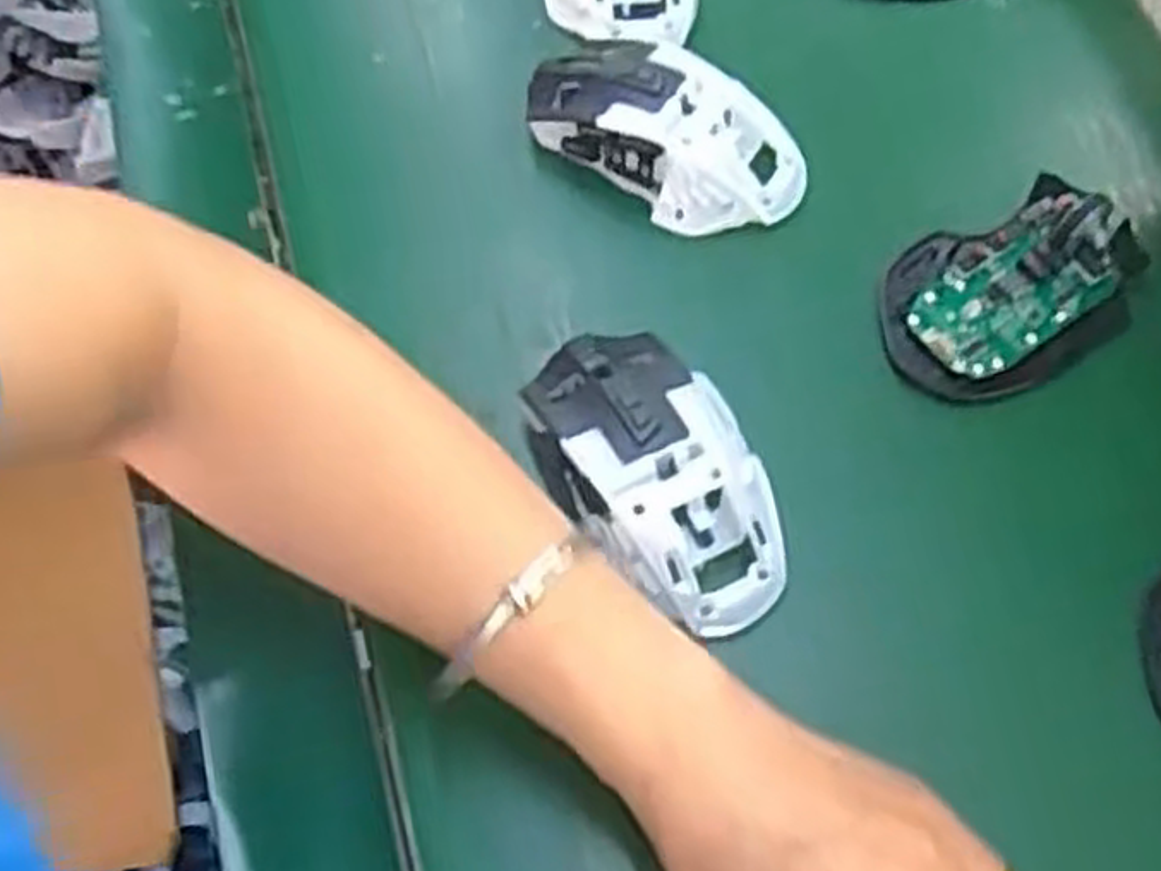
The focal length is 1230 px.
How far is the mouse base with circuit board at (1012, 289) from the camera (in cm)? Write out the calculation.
Endpoints: (889, 363), (1135, 230)
True size ~ 11.0 cm
Size in pixels = sqrt((1135 - 889)**2 + (363 - 230)**2) = 280 px
Depth = focal length * true size / size in pixels = 1230 * 11.0 / 280 = 48.3 cm
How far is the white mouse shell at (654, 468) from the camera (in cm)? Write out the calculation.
Endpoints: (546, 360), (783, 597)
True size ~ 11.4 cm
Size in pixels = sqrt((783 - 546)**2 + (597 - 360)**2) = 335 px
Depth = focal length * true size / size in pixels = 1230 * 11.4 / 335 = 41.9 cm
